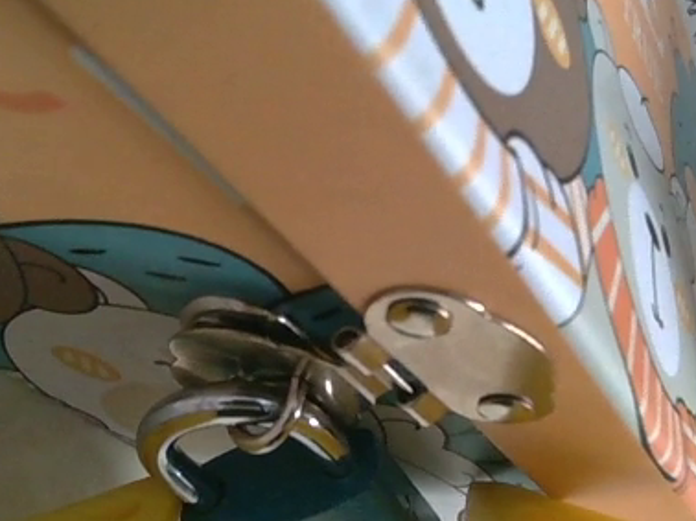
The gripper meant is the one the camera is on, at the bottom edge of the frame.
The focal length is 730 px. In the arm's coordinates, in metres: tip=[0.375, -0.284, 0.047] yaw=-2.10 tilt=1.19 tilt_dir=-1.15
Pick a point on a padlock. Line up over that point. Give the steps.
Padlock: pixel (301, 499)
Where the gripper would land: (331, 515)
Offset right in the picture ≈ -0.017 m
Offset up in the picture ≈ 0.001 m
Picture right, in the arm's axes = (cos(yaw), sin(yaw)) = (cos(-2.10), sin(-2.10)) = (-0.505, -0.863)
Picture up, in the arm's axes = (-sin(yaw), cos(yaw)) = (0.863, -0.505)
Move = offset right × picture right + offset up × picture up = -0.017 × (-0.505, -0.863) + 0.001 × (0.863, -0.505) = (0.009, 0.014) m
Target = tip + move = (0.375, -0.284) + (0.009, 0.014) = (0.384, -0.270) m
Distance to move = √(0.009² + 0.014²) = 0.017 m
Lined up before moving (within 0.02 m)? 0.017 < 0.02, so yes
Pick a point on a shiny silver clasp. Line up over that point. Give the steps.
Shiny silver clasp: pixel (457, 365)
Where the gripper would land: (331, 515)
Offset right in the picture ≈ -0.031 m (as if seen from straight overhead; perspective puts the point's pixel right of the landing spot)
Offset up in the picture ≈ 0.009 m
Picture right, in the arm's axes = (cos(yaw), sin(yaw)) = (cos(-2.10), sin(-2.10)) = (-0.505, -0.863)
Picture up, in the arm's axes = (-sin(yaw), cos(yaw)) = (0.863, -0.505)
Move = offset right × picture right + offset up × picture up = -0.031 × (-0.505, -0.863) + 0.009 × (0.863, -0.505) = (0.023, 0.022) m
Target = tip + move = (0.375, -0.284) + (0.023, 0.022) = (0.398, -0.262) m
Distance to move = √(0.023² + 0.022²) = 0.032 m
Lined up before moving (within 0.02 m)? 0.032 ≥ 0.02, so no
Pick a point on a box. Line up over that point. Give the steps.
Box: pixel (301, 24)
Where the gripper would land: (331, 515)
Offset right in the picture ≈ -0.059 m
Offset up in the picture ≈ 0.020 m
Picture right, in the arm's axes = (cos(yaw), sin(yaw)) = (cos(-2.10), sin(-2.10)) = (-0.505, -0.863)
Picture up, in the arm's axes = (-sin(yaw), cos(yaw)) = (0.863, -0.505)
Move = offset right × picture right + offset up × picture up = -0.059 × (-0.505, -0.863) + 0.020 × (0.863, -0.505) = (0.047, 0.041) m
Target = tip + move = (0.375, -0.284) + (0.047, 0.041) = (0.422, -0.243) m
Distance to move = √(0.047² + 0.041²) = 0.062 m
Lined up before moving (within 0.02 m)? 0.062 ≥ 0.02, so no
